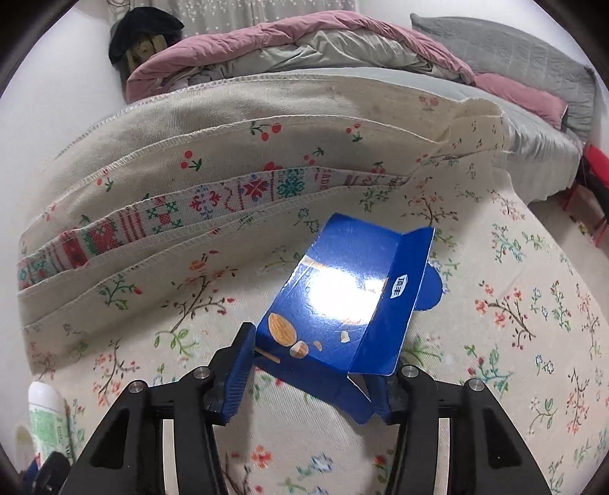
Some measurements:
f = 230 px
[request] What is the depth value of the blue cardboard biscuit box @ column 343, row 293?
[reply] 115 mm
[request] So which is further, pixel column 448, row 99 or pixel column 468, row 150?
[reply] pixel column 468, row 150
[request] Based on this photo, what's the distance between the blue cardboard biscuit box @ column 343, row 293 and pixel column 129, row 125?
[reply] 161 mm
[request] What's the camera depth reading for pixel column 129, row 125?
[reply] 91 mm
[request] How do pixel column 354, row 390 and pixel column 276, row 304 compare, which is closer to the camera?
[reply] pixel column 354, row 390
